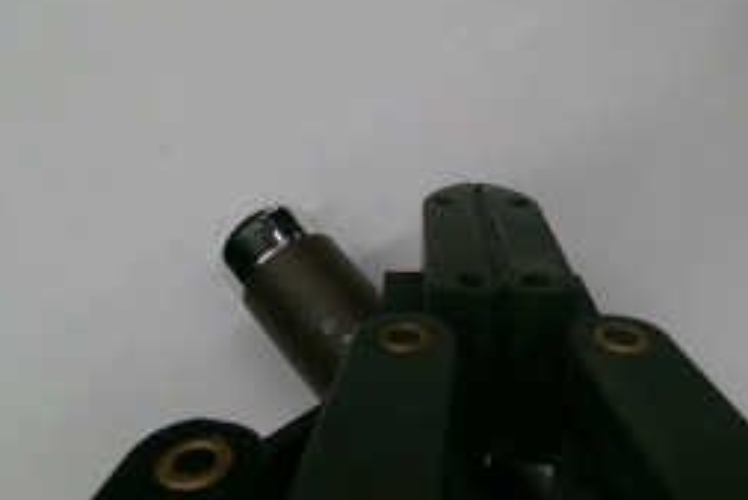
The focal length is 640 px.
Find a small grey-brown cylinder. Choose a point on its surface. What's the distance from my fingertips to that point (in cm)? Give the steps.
Where the fingertips would meet: at (489, 251), depth ≈ 11.2 cm
Small grey-brown cylinder: at (300, 294), depth ≈ 9.3 cm
Ahead = object depth - fingertip depth = 9.3 - 11.2 = -1.9 cm
Right of the fingertips ≈ -2.9 cm
Down from the fingertips ≈ 0.6 cm
Distance = √(ahead² + right² + down²) = √((-1.9)² + (-2.9)² + 0.6²) = 3.5 cm
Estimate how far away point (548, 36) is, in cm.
14.0
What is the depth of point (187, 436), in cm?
6.2
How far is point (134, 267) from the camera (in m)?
0.133
